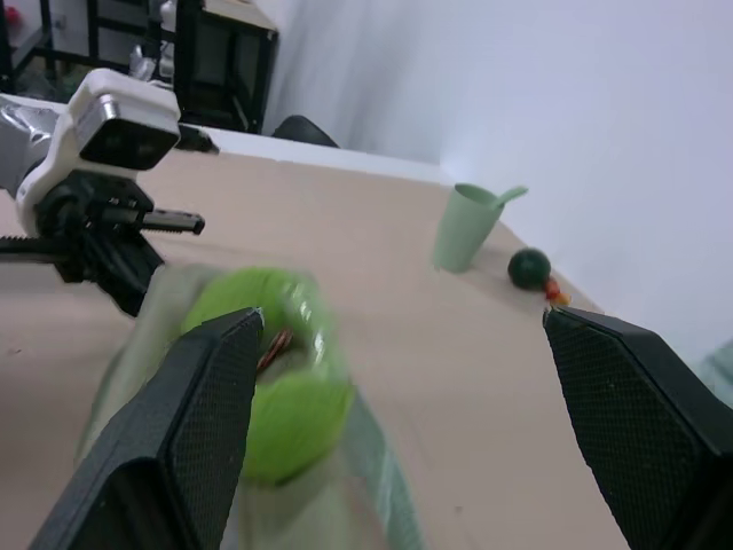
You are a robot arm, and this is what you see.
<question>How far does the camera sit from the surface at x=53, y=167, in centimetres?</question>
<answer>Close to 23.9 centimetres.</answer>
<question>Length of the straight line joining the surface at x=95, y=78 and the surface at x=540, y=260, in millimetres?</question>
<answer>It's about 552 millimetres.</answer>
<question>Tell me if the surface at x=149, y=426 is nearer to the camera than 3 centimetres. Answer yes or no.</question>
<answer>No.</answer>
